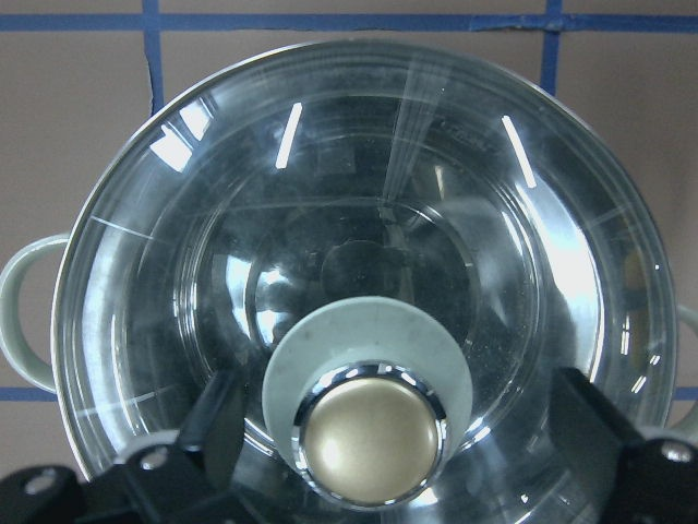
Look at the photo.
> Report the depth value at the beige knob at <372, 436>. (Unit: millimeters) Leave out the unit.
139
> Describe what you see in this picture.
A pot with a clear glass lid and a gold-topped knob sits on a brownish surface marked with blue tape, with dark gripper fingers at the bottom of the view.
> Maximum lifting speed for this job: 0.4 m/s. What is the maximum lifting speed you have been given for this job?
The maximum lifting speed is 0.4 m/s.
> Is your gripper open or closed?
My gripper is open.
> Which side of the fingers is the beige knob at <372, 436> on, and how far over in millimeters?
left: 7
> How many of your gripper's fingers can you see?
Two fingers
